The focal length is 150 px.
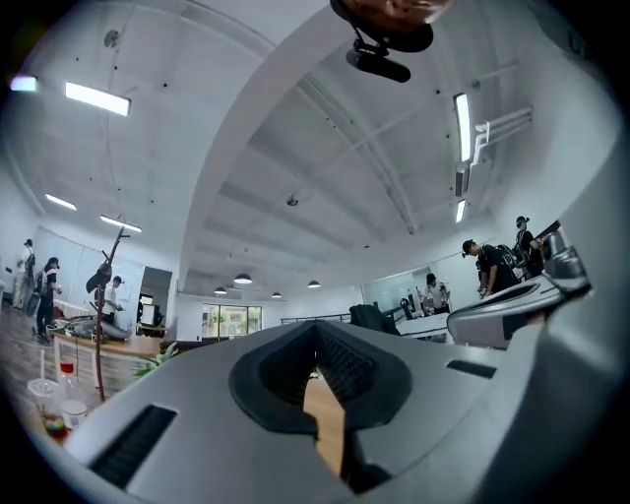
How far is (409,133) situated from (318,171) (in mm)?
1771

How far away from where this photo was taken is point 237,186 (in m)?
2.86

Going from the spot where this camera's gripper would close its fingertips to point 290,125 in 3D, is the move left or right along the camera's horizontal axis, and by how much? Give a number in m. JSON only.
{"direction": "left", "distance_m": 0.353}

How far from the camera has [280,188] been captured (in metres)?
3.07

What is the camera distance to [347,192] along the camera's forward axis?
10.843ft

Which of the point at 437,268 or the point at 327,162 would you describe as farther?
the point at 437,268

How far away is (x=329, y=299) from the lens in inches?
262.48

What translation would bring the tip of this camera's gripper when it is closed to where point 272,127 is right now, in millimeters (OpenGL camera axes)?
(-640, 1918, -1735)

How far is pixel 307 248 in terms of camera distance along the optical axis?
5.91 metres

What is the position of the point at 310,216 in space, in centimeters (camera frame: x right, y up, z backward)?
(-8.9, 93.4, -405.8)

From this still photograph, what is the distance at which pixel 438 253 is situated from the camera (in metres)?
4.23

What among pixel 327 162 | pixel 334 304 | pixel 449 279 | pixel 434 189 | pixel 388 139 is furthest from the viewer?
pixel 334 304

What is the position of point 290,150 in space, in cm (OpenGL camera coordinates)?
(-39.2, 171.2, -226.0)

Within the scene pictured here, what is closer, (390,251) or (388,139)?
(388,139)

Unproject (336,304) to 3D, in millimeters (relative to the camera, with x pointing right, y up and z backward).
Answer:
(1004, -2474, -6400)

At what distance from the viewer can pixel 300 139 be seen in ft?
6.83

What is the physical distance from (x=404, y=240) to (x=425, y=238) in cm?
80.9

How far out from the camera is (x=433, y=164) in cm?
234.1

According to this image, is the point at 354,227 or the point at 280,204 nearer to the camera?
the point at 280,204

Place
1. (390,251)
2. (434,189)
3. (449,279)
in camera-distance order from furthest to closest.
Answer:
(390,251), (449,279), (434,189)

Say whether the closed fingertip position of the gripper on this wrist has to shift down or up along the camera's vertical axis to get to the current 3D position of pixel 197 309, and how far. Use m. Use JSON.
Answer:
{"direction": "down", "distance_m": 2.560}

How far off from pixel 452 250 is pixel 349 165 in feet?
14.62

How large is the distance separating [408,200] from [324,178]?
2.27 meters

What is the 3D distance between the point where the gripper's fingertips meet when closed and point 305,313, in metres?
7.54

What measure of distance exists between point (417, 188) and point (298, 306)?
6894 millimetres

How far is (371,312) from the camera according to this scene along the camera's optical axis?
51.45 inches

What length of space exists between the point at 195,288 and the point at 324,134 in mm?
7130
